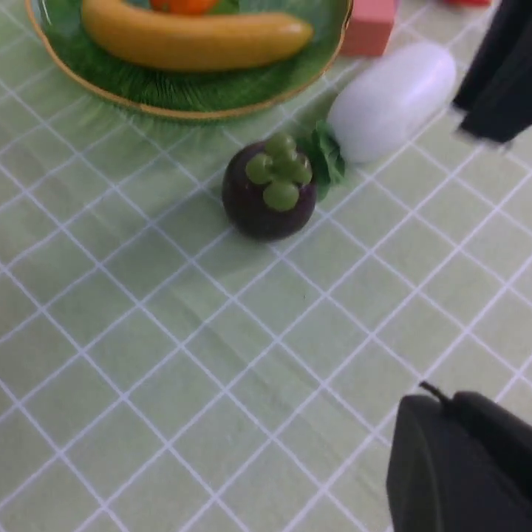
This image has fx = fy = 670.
Hey, how wide's the white radish, in m? Number only.
0.058
Let me know the depth of the banana. (in m) Number only.
0.484
